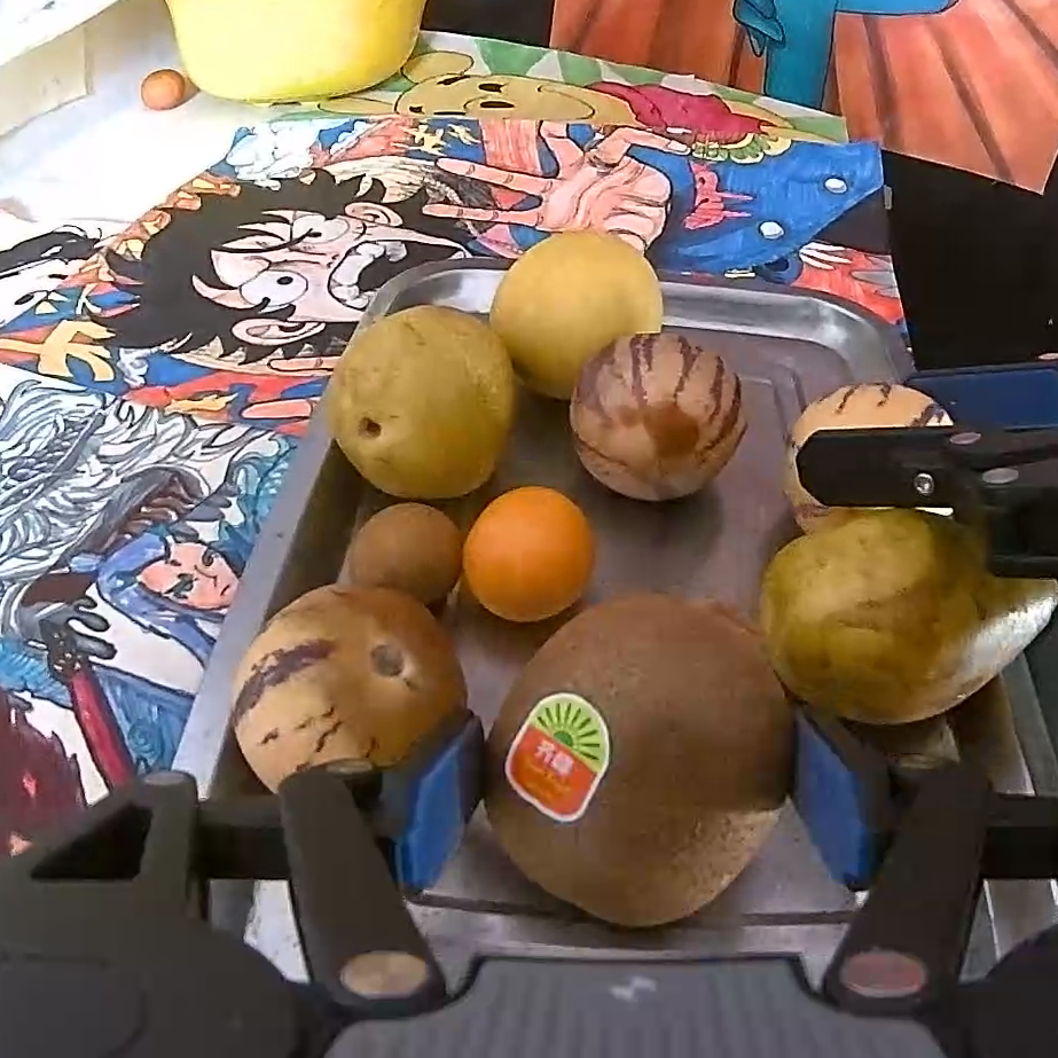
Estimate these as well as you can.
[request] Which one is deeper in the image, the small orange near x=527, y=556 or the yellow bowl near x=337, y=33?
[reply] The yellow bowl.
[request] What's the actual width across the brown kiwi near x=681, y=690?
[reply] Approximately 50 millimetres.
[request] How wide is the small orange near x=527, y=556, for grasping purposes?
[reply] Approximately 32 millimetres.
